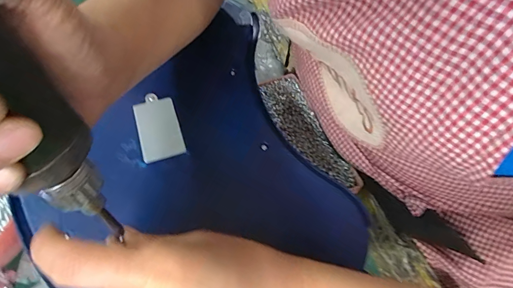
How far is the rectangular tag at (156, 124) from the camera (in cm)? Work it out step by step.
Endpoints: (147, 93), (166, 159)
Real size: about 5.6 cm
Size in pixels = sqrt((166 - 147)^2 + (159 - 93)^2) = 69 px
Focal length: about 350 px
Depth = focal length * real size / size in pixels = 350 * 5.6 / 69 = 28.4 cm
